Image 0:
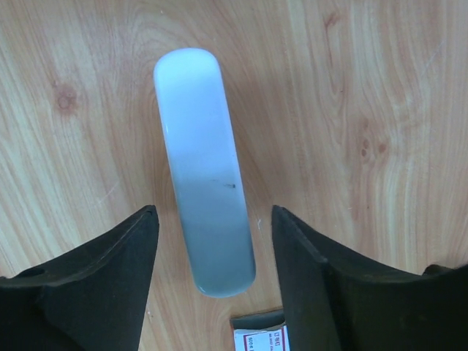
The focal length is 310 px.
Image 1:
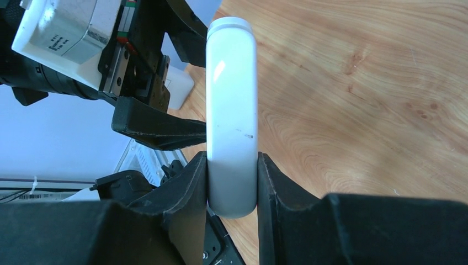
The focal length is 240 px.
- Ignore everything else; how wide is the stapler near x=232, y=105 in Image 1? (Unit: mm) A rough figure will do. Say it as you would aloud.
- Twenty-eight millimetres.
